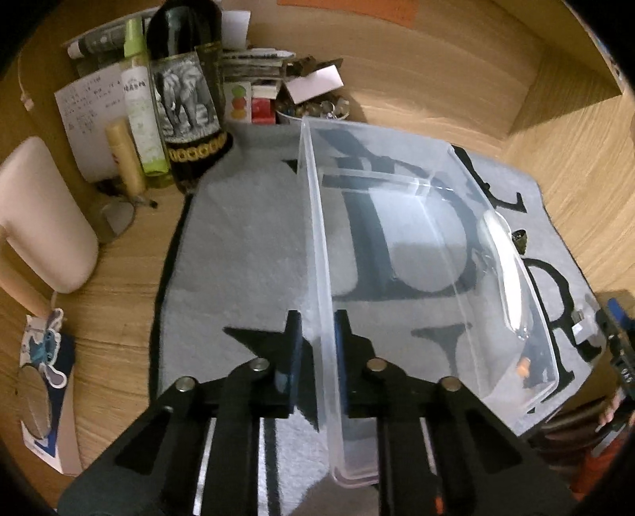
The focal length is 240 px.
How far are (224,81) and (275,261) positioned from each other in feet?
0.690

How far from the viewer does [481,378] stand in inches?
6.16

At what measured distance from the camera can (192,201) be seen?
20.8cm

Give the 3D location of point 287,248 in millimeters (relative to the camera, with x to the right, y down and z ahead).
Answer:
(-26, -8, 206)

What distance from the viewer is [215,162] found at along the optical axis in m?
0.219

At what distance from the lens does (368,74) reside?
0.307m

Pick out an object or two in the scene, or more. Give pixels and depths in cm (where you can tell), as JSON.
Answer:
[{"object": "green spray bottle", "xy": [139, 103], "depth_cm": 15.8}, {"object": "pale pink mug", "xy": [44, 222]}, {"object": "clear plastic bin", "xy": [314, 222]}, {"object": "wine bottle", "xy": [187, 91], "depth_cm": 14.6}]

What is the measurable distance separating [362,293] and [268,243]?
89 mm

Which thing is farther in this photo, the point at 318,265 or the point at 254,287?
the point at 254,287

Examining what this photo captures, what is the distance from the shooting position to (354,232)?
22.5 cm

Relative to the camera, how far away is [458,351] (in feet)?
0.558

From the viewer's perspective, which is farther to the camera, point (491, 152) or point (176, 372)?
point (491, 152)

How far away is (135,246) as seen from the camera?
7.83 inches

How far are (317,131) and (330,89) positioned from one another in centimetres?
12.3

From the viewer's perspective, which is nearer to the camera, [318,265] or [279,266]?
[318,265]

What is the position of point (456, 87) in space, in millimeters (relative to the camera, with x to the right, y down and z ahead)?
(259, -315, 317)

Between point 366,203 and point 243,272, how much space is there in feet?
0.471

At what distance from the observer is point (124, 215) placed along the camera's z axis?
21.8cm
